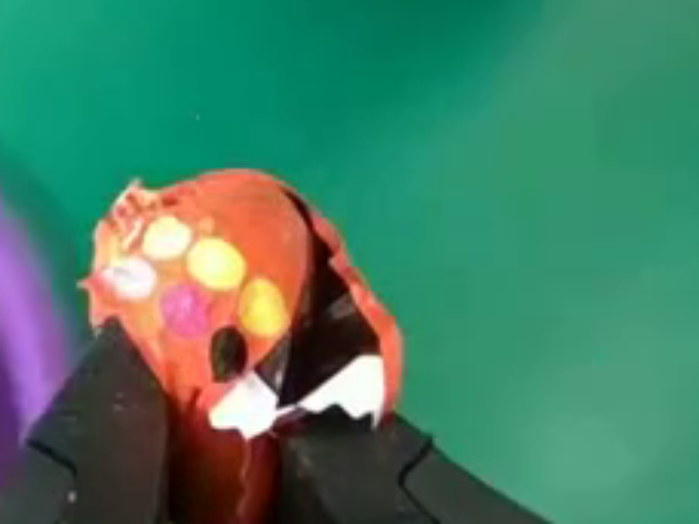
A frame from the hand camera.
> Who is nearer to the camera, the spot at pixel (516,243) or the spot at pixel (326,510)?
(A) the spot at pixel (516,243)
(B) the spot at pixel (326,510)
B
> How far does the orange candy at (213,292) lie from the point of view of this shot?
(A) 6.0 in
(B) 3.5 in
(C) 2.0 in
B
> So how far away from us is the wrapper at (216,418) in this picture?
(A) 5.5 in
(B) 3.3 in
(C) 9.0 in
B
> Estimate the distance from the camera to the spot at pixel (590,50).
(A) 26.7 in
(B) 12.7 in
B
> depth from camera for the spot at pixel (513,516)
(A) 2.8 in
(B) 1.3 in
A
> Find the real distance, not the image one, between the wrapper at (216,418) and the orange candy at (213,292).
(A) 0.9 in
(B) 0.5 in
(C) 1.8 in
B
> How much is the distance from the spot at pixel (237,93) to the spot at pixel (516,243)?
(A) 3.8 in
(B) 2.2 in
A
